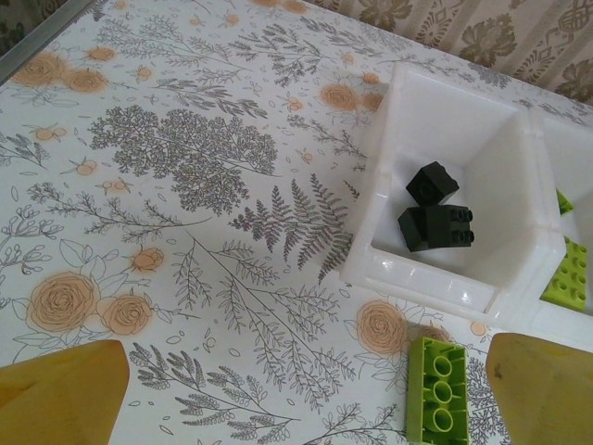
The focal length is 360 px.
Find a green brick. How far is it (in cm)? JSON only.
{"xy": [435, 390], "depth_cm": 23.7}
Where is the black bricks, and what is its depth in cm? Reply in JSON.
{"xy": [435, 212], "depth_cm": 27.3}
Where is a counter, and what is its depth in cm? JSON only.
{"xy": [185, 232], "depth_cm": 27.0}
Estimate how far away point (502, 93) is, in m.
0.45
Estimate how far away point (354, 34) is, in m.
0.44
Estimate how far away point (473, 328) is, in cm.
27.9
